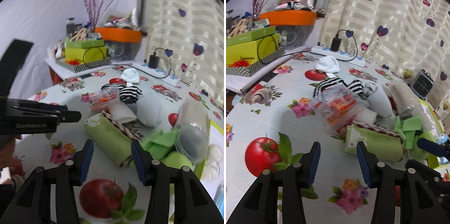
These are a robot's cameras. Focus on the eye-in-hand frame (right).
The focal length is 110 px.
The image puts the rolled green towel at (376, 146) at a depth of 151 millimetres.
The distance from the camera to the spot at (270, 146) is 131 millimetres.
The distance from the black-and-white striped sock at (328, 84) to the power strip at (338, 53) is 301 millimetres.
